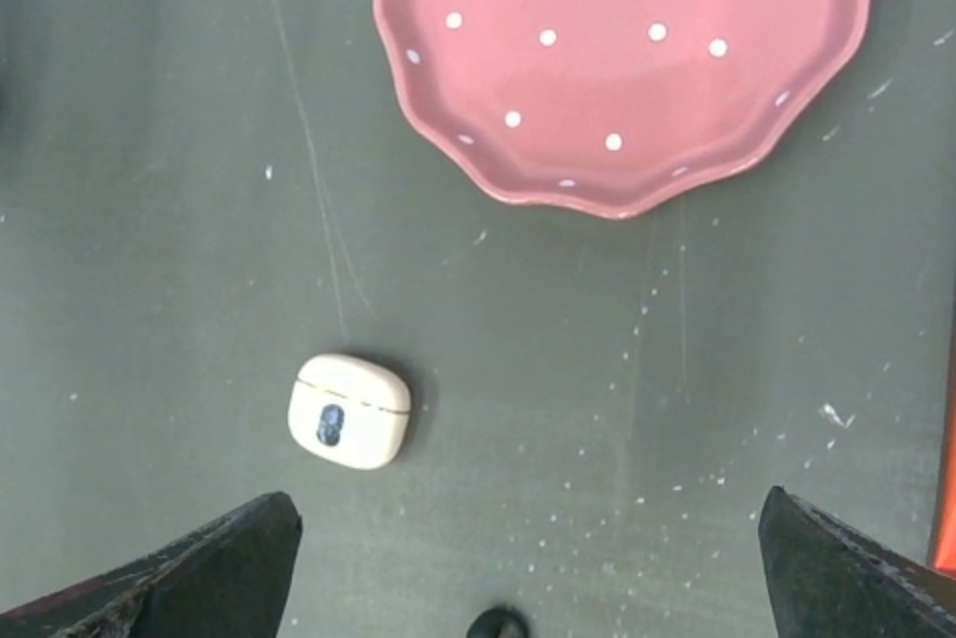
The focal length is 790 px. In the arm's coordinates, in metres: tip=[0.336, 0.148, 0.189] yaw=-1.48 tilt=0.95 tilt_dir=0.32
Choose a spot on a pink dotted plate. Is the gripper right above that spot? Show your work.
Pink dotted plate: pixel (609, 67)
Spot straight below the gripper: (663, 471)
Error right in the image ≈ -0.020 m
Error up in the image ≈ 0.160 m
Image right, in the arm's axes = (cos(yaw), sin(yaw)) = (cos(-1.48), sin(-1.48)) = (0.091, -0.996)
Image up, in the arm's axes = (-sin(yaw), cos(yaw)) = (0.996, 0.091)
Move = error right · image right + error up · image up = -0.020 · (0.091, -0.996) + 0.160 · (0.996, 0.091) = (0.158, 0.034) m
Goal = tip + move = (0.336, 0.148) + (0.158, 0.034) = (0.494, 0.182) m
Distance to move = √(0.158² + 0.034²) = 0.162 m
Lined up (within 0.02 m)? 0.162 ≥ 0.02, so no
